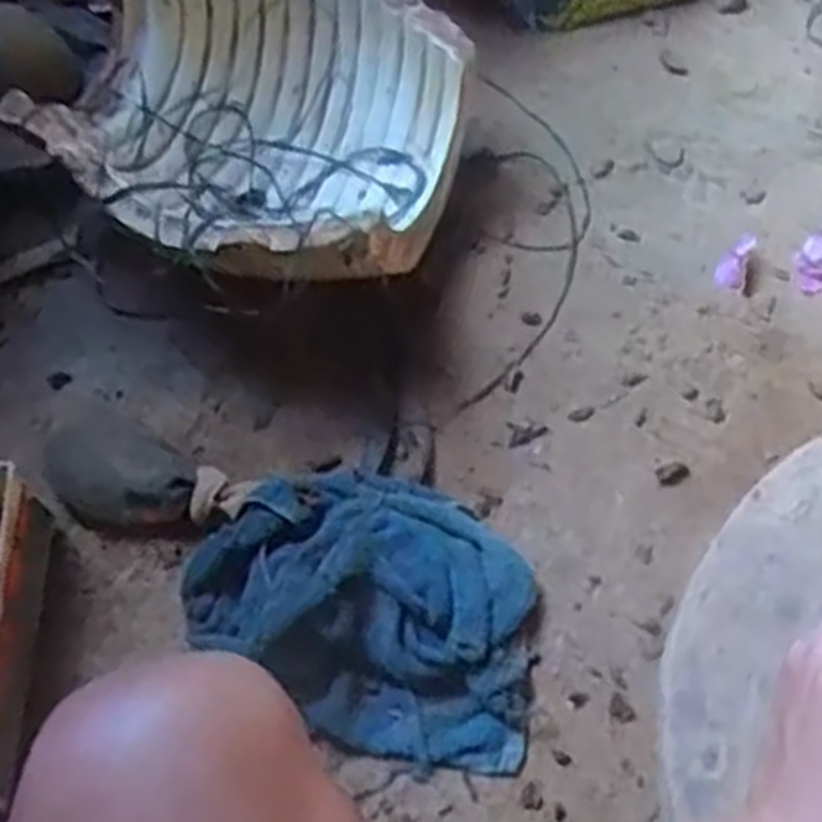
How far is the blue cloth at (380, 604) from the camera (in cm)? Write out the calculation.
Opposite edges: (180, 600), (538, 600)
Physical size ≈ 27.1 cm
Apparent size = 538 − 180 = 358 px
Focal length ≈ 1110 px
Depth = focal length × physical size / apparent size = 1110 × 27.1 / 358 = 84.0 cm
